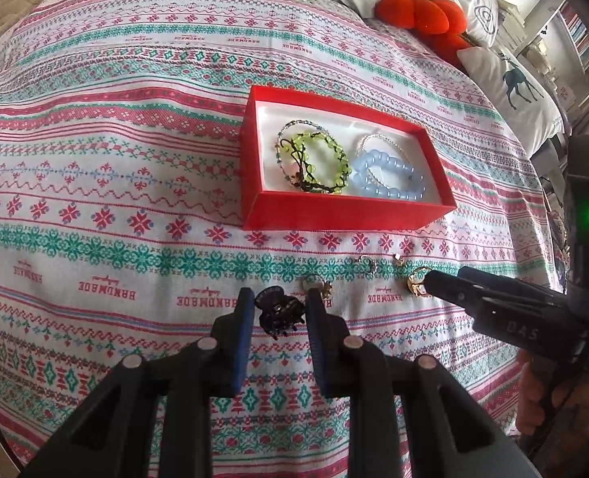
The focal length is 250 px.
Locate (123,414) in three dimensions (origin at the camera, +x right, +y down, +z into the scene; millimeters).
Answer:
(-44, 47, 41)

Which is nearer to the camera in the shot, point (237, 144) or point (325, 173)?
point (325, 173)

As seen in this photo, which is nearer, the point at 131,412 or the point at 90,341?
the point at 131,412

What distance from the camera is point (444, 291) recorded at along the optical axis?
153 millimetres

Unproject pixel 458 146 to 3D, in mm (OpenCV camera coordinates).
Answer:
(288, -157, 342)

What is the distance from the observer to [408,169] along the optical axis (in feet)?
0.675

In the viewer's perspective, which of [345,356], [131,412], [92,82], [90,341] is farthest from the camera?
[92,82]

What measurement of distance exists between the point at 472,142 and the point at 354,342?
0.472 m

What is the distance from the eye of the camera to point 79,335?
10.5cm

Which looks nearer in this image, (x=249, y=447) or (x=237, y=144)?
(x=249, y=447)

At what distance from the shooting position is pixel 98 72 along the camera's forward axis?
0.492ft

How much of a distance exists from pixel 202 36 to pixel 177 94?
0.138 meters

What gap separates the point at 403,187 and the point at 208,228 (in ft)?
0.528

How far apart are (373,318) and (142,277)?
173 mm

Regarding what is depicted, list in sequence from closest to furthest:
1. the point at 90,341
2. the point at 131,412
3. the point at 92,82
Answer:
the point at 131,412 → the point at 90,341 → the point at 92,82

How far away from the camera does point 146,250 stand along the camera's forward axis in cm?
14.3

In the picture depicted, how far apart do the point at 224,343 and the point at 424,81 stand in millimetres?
493

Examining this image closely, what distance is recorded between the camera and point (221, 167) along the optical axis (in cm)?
18.8

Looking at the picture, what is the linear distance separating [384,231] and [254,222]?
4.84 inches

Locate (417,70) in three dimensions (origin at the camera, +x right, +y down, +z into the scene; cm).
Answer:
(23.9, -31.3, 34.8)

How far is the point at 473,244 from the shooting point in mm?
266

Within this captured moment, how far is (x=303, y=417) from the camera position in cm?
13.5

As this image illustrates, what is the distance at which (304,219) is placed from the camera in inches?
6.72
